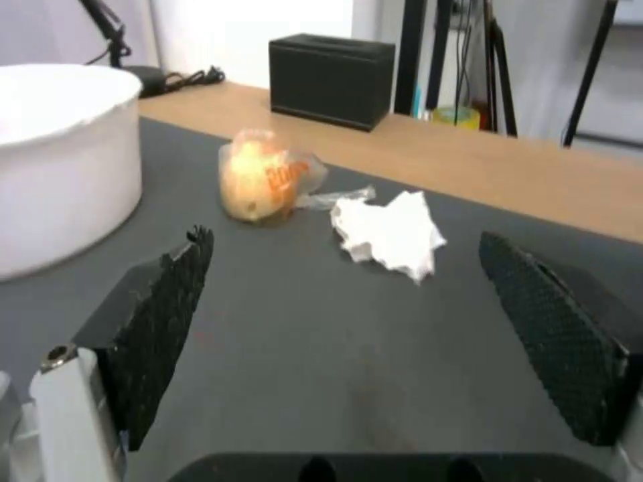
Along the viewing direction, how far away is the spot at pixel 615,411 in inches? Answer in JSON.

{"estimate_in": 2.8}

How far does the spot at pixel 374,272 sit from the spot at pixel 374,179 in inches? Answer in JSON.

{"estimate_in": 6.0}

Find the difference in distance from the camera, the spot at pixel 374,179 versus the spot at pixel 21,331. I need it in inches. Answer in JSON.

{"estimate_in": 7.4}

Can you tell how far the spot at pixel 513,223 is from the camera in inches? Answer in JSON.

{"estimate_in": 13.9}

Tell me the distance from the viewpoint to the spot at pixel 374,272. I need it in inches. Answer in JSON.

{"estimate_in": 11.4}

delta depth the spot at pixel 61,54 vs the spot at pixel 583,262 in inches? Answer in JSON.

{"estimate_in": 17.8}

